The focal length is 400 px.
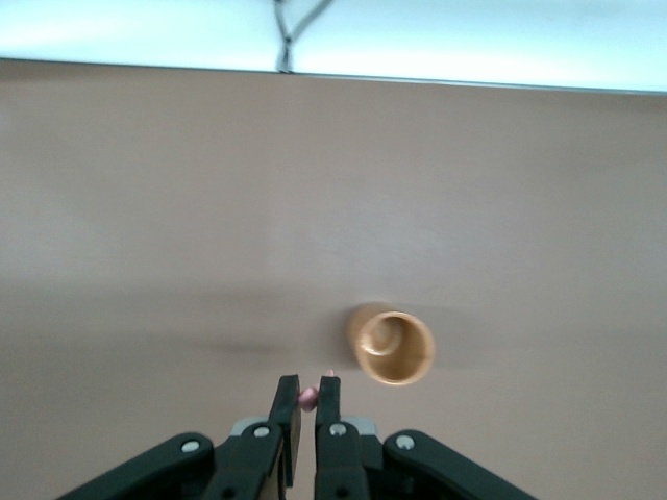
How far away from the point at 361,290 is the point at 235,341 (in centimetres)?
18.7

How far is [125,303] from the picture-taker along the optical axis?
0.55 metres

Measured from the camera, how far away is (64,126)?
552mm

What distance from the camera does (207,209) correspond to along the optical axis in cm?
55.7

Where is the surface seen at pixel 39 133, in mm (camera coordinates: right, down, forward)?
(-409, -162, 550)

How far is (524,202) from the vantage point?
57.6 centimetres

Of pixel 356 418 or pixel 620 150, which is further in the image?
pixel 620 150

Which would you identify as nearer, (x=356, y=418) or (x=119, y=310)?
(x=356, y=418)

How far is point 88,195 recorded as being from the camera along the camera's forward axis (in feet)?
1.81

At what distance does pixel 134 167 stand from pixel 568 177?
615mm

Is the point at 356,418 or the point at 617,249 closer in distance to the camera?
the point at 356,418

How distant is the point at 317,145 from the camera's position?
1.856 feet

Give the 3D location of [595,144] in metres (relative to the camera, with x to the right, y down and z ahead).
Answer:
(0.378, -0.157, 0.583)

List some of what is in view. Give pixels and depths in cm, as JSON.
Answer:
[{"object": "orange-brown cup", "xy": [393, 345], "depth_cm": 53.1}]

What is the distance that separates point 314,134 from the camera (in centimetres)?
56.6

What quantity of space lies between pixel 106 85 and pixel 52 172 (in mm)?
141

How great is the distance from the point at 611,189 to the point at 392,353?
0.40 meters

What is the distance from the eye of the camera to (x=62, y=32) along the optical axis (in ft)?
1.82
